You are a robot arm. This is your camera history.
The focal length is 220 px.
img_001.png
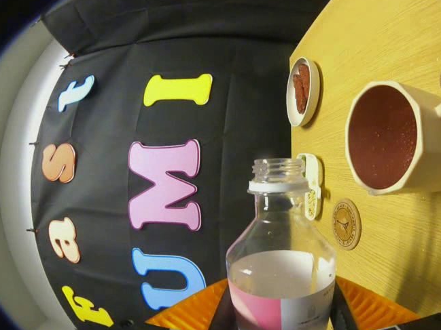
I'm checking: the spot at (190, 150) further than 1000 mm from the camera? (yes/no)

no

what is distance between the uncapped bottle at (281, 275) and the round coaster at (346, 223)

around 280 mm

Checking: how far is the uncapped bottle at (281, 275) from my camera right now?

around 88 mm

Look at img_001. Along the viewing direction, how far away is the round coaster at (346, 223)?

around 303 mm

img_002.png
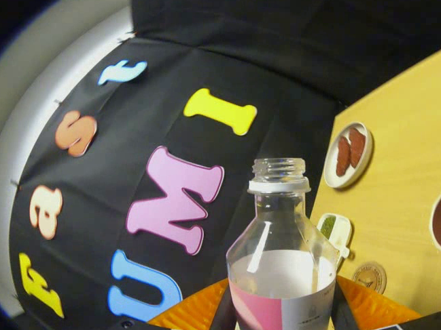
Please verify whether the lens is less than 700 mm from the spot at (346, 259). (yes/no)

yes

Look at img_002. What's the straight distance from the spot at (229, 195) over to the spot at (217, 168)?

around 117 mm

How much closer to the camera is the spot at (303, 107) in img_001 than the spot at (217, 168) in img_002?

242 mm

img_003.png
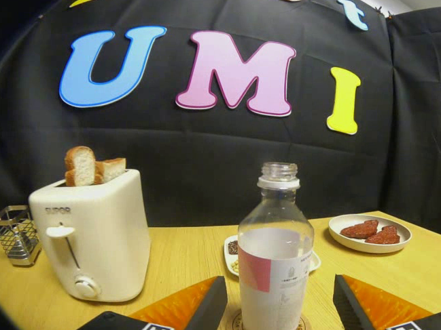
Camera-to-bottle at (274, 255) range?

around 133 mm

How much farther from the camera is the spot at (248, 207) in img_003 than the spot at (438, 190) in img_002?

405 mm

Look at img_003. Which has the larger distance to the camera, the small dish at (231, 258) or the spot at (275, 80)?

the spot at (275, 80)

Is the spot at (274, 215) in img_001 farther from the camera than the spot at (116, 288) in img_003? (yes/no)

no

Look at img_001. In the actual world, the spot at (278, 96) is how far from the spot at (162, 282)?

around 943 mm

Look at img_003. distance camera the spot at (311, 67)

around 658 mm

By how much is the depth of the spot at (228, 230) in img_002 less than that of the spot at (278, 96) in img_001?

119 mm

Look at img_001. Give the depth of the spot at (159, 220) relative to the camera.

around 770 mm

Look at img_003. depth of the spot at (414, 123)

around 733 mm

